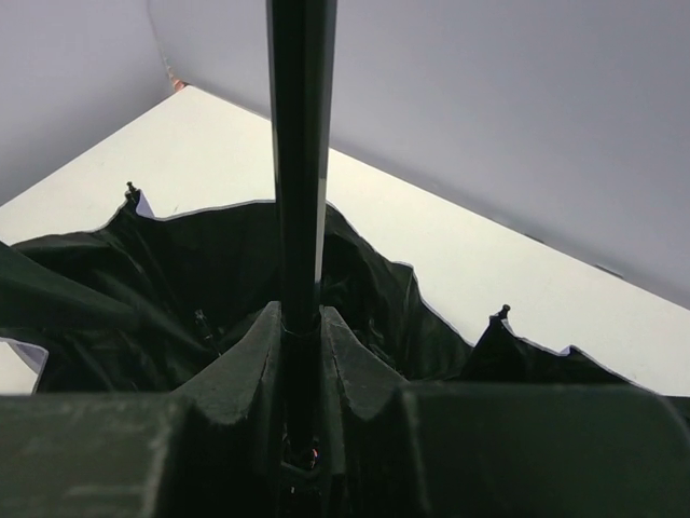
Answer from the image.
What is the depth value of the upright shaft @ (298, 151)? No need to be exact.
7 cm

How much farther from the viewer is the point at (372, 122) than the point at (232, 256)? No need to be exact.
19 cm

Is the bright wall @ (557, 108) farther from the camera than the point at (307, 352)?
Yes

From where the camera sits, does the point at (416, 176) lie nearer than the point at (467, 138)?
No

